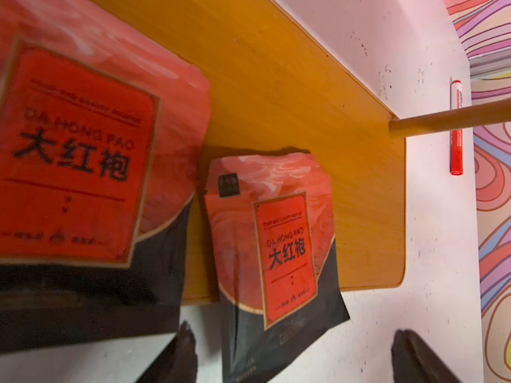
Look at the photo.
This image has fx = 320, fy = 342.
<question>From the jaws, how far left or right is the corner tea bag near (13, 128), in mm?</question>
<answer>67 mm to the left</answer>
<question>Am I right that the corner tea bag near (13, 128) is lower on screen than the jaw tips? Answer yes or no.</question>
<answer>no</answer>
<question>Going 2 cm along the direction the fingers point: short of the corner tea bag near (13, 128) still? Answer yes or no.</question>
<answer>no</answer>
